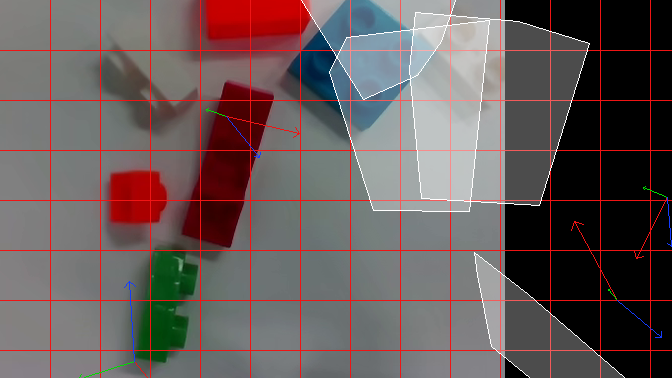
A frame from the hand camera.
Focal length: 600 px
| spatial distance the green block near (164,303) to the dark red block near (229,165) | 4.5 cm |
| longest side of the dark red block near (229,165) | 4.8 cm |
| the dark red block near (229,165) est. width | 1.5 cm |
